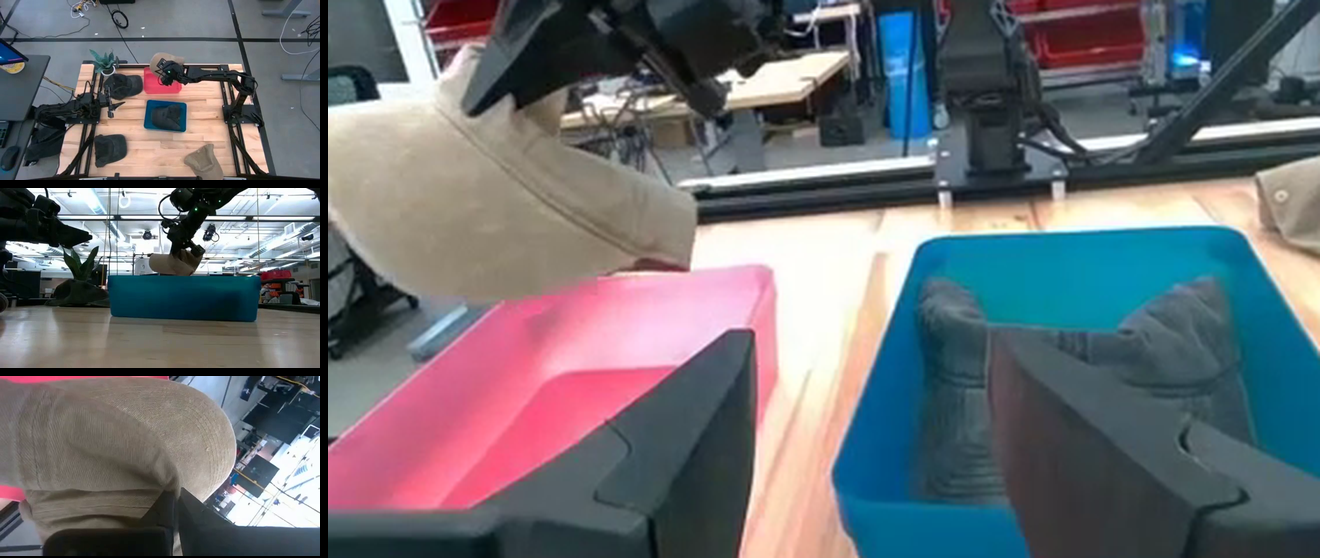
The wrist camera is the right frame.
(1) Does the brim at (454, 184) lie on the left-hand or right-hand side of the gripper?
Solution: left
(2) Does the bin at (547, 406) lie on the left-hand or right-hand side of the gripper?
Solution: left
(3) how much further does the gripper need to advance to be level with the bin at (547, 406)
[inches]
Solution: 13.3 inches
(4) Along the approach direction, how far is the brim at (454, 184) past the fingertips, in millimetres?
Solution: 241 millimetres
